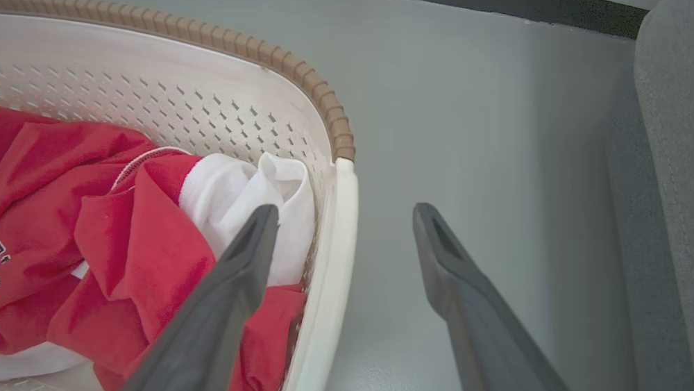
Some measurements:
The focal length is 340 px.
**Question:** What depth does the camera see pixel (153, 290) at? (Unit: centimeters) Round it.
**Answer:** 17 cm

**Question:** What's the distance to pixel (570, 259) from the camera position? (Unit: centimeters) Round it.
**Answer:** 27 cm

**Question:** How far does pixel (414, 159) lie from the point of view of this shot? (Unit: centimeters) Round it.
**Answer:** 29 cm

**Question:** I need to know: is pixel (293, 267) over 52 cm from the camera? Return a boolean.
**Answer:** False

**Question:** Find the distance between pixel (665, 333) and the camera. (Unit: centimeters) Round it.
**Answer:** 21 cm

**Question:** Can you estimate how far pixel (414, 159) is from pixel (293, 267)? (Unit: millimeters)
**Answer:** 145 mm

